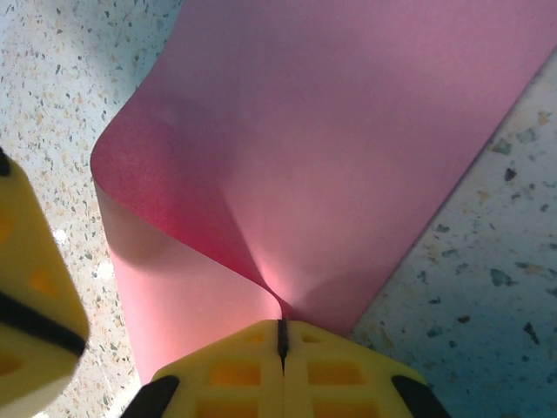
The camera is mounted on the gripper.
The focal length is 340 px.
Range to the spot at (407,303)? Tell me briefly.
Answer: About 8 centimetres.
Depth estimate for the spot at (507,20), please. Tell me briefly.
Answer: 7 centimetres or so.
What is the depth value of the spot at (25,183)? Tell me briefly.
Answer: Somewhere near 7 centimetres.
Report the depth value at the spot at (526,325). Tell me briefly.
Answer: It's roughly 7 centimetres from the lens.
